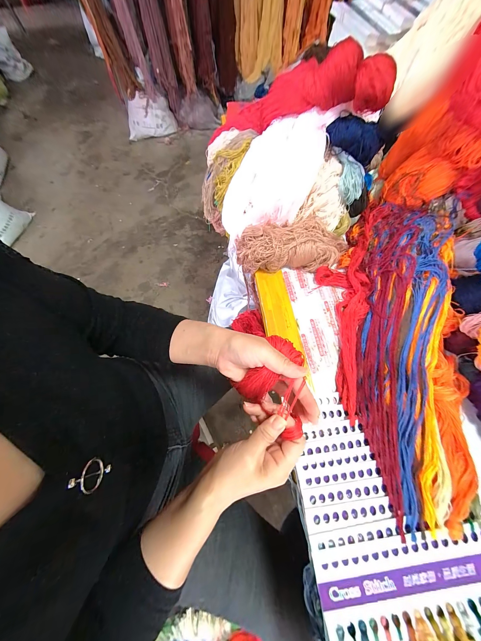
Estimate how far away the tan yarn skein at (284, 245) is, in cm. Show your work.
Edges: (236, 261), (346, 243)
Actual size ≈ 25.4 cm
Size in the image = √((346 − 236)² + (261 − 243)²) = 111 px
Focal length ≈ 220 px
Depth = focal length × actual size / size in the image = 220 × 25.4 / 111 = 50.3 cm
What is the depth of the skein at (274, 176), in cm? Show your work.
Edges: (301, 114), (233, 242)
Actual size ≈ 31.7 cm
Size in the image = √((301 − 233)² + (242 − 114)²) = 145 px
Depth = focal length × actual size / size in the image = 220 × 31.7 / 145 = 48.1 cm
